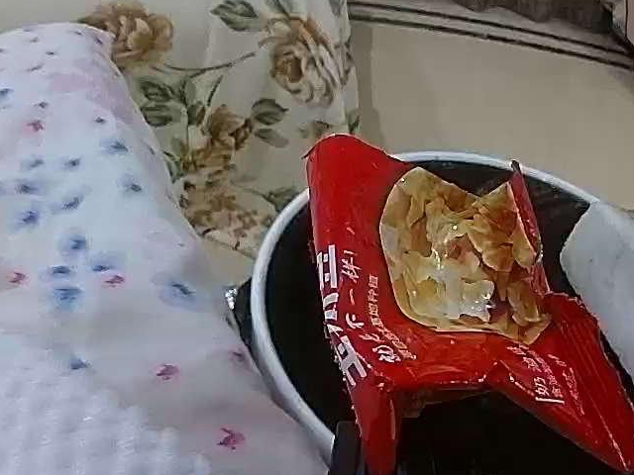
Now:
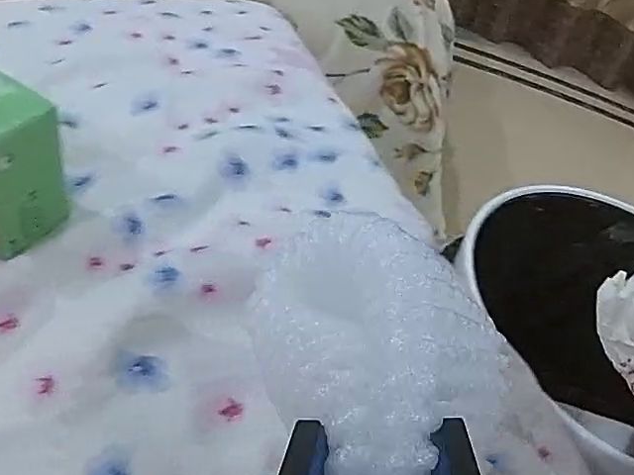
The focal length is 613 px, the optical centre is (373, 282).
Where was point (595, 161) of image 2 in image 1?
[534, 99]
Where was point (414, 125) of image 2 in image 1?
[312, 101]
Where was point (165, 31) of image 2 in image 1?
out of view
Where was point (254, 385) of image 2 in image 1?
out of view
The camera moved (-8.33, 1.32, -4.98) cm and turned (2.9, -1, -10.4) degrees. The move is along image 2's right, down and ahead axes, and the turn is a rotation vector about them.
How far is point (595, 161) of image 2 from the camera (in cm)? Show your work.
In image 1: (534, 99)
Lens distortion: too large to triangulate
Estimated depth ≈ 154.0 cm
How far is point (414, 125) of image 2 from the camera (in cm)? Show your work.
In image 1: (312, 101)
Lens distortion: too large to triangulate
Estimated depth ≈ 86.1 cm
